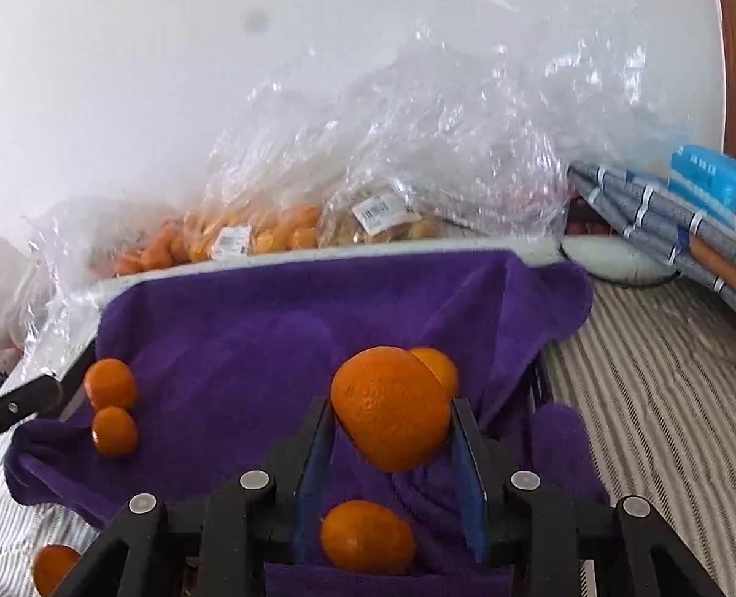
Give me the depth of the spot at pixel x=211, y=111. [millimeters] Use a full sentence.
The camera depth at the spot at pixel x=211, y=111 is 384 mm.
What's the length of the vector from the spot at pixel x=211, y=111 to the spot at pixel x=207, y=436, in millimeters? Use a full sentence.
Measured point to point, the spot at pixel x=211, y=111 and the spot at pixel x=207, y=436 are 369 mm apart.
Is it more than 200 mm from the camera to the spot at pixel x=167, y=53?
Yes.
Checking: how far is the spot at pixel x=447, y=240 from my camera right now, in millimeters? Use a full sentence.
The range from the camera to the spot at pixel x=447, y=240 is 279 mm.
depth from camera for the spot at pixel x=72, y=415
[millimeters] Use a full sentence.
The distance from the camera to the spot at pixel x=72, y=415 is 216 mm.
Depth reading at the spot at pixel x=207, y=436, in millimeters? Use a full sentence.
Along the camera's viewing axis, the spot at pixel x=207, y=436 is 196 mm out.
